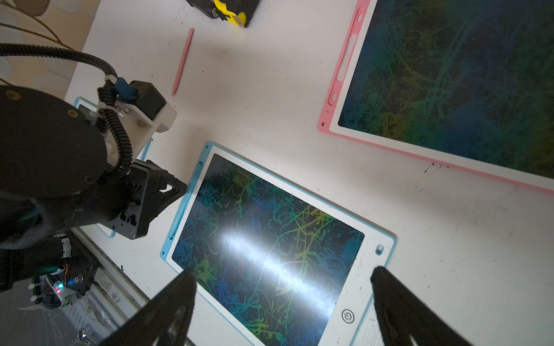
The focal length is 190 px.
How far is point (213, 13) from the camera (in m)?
0.324
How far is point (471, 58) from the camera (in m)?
0.199
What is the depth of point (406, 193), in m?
0.206
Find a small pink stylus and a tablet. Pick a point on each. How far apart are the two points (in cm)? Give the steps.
Small pink stylus: pixel (191, 31), depth ≈ 34.8 cm
Tablet: pixel (283, 257), depth ≈ 24.1 cm
Gap across the image ≈ 37.1 cm
Depth gap = 34.8 - 24.1 = 10.7 cm
Distance = sqrt(gap across the image^2 + depth gap^2) = sqrt(37.1^2 + 10.7^2) = 38.6 cm
